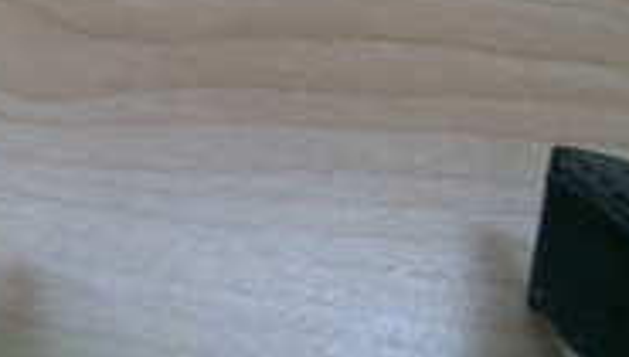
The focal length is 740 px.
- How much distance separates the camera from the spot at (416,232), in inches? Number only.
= 4.6
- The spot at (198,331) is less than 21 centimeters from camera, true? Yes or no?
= Yes
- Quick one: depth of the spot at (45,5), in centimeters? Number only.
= 12.8
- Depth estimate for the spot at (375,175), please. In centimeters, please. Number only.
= 12.0
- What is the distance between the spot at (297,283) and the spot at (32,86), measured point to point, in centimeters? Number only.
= 5.6
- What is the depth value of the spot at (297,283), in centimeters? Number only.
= 11.2
